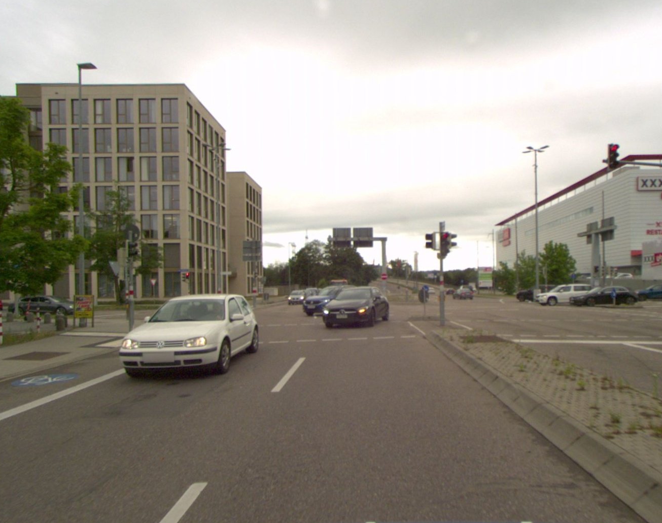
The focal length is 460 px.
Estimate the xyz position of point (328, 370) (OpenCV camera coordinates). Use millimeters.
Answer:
(-14, 2131, 8891)

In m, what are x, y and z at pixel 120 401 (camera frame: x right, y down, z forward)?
(-3.22, 2.18, 7.36)

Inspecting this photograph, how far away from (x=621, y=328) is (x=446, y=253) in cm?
665

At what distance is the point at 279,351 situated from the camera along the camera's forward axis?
1174 centimetres

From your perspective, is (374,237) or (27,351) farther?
(374,237)

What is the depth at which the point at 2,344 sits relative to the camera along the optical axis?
13568mm

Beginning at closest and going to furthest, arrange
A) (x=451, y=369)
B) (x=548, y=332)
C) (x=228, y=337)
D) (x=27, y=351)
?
(x=451, y=369) < (x=228, y=337) < (x=27, y=351) < (x=548, y=332)

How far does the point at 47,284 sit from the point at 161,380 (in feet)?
31.7

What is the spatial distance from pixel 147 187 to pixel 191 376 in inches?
2214

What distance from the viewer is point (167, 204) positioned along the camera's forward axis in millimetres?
59045

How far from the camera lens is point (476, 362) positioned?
7889 millimetres

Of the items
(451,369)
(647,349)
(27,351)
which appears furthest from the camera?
(27,351)

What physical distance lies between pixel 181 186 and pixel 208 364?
177 ft

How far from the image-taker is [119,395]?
7755 mm

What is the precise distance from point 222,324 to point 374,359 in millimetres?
3234

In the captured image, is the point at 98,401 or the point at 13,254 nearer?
the point at 98,401

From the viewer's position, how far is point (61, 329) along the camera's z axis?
1718cm

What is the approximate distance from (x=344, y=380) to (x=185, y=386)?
2.73m

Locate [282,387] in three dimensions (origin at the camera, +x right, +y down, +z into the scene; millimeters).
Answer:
(-763, 2088, 7618)

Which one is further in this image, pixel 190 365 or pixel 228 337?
pixel 228 337

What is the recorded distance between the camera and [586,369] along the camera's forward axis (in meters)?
8.01

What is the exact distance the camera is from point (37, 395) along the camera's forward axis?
8.01 meters

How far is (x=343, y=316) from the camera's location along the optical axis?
15.7m
